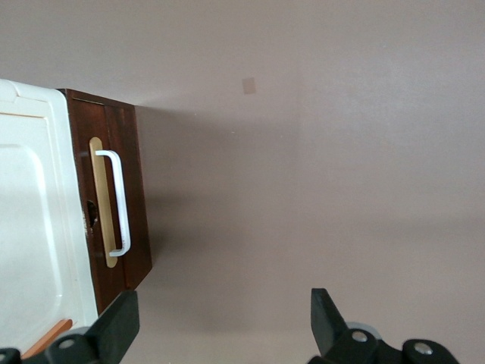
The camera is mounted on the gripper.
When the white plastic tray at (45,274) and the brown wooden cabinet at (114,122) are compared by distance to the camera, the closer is the white plastic tray.
